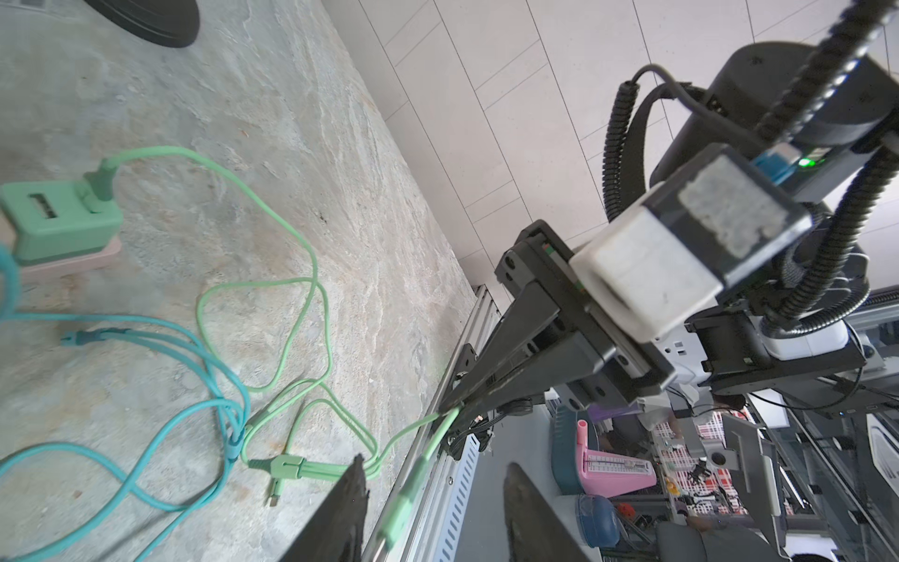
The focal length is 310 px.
Vertically, in the tool's frame, how far is it from the tool tip's line to the green plug seen at column 67, row 217?
[A] up by 4.9 cm
[B] down by 4.9 cm
[A]
Determine the left-right offset of the green plug seen at column 67, row 217 from the fingertips.
[A] right by 18.9 cm
[B] left by 18.9 cm
[B]
